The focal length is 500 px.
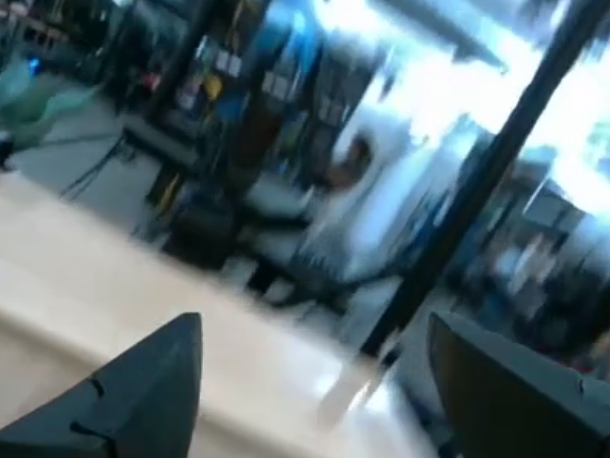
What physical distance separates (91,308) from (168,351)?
0.248 metres

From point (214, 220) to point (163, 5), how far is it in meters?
2.507

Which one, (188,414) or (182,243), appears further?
(182,243)

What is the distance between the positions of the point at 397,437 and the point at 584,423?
346 mm

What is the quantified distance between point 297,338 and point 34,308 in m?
0.252

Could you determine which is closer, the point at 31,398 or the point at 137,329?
the point at 137,329

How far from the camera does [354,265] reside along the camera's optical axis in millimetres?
1422

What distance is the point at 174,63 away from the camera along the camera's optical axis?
125.5cm

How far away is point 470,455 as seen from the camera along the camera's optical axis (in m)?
0.090

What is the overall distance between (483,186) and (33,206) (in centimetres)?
65.4

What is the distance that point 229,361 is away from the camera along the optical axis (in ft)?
1.121

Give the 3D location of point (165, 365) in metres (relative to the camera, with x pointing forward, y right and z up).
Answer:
(0.078, -0.023, -0.022)

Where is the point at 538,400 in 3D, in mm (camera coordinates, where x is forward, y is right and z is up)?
(72, 33, -24)

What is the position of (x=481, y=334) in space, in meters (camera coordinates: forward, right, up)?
(0.095, 0.033, -0.020)

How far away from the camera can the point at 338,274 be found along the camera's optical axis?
1176 millimetres

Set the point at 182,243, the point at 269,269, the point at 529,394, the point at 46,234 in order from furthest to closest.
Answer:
the point at 269,269 > the point at 182,243 > the point at 46,234 > the point at 529,394

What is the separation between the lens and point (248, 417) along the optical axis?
0.941 feet

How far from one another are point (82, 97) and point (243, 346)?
0.497 metres

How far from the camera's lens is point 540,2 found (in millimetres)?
2967

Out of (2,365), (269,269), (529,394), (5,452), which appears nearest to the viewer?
(5,452)

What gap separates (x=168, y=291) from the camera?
38.9cm

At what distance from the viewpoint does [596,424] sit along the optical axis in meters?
0.063

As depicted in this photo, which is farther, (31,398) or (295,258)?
(295,258)
